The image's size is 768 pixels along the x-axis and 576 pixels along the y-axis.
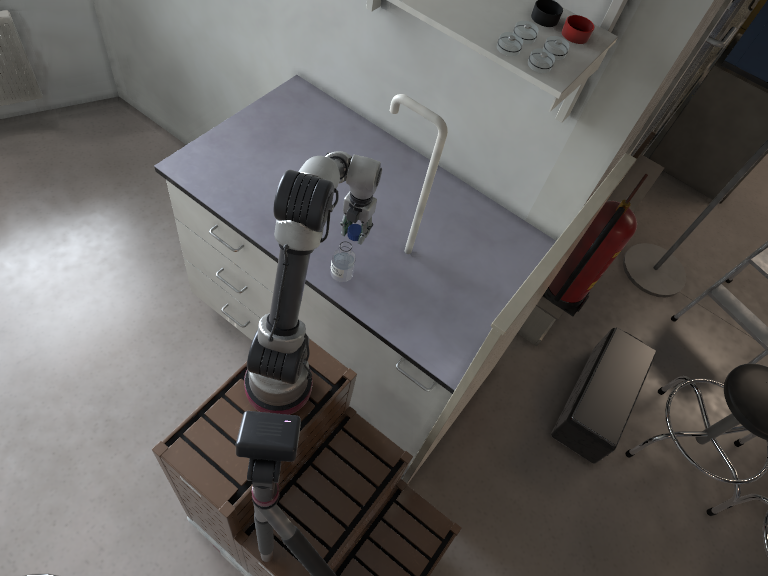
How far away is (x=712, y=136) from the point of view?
3.350m

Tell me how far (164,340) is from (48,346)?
459 mm

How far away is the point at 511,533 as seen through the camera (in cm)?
233.9

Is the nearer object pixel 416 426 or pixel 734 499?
pixel 416 426

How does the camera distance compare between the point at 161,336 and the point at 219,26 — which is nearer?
the point at 219,26

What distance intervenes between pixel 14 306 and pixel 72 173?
788 mm

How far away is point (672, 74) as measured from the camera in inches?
64.43

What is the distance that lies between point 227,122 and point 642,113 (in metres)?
1.346

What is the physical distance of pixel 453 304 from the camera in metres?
1.814

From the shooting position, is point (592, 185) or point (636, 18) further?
point (592, 185)

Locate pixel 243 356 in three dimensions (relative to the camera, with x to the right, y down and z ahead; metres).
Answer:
(-0.609, 0.297, 2.587)

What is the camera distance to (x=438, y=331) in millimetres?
1754

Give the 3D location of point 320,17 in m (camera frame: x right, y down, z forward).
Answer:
(-0.217, -0.925, 2.043)

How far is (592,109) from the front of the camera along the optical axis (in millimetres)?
1641

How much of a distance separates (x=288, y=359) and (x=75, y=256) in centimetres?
181.6

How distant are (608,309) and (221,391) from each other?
6.961ft

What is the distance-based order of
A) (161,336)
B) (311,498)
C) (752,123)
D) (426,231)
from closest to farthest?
(311,498) → (426,231) → (161,336) → (752,123)

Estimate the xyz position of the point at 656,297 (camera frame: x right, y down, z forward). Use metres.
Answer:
(1.418, 0.049, 3.106)

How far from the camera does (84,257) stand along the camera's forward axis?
2743 millimetres

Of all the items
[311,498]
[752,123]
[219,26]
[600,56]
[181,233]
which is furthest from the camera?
[752,123]

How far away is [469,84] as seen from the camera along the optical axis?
183.9 centimetres

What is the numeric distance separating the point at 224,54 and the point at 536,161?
1.436 meters

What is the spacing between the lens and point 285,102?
220.2 cm
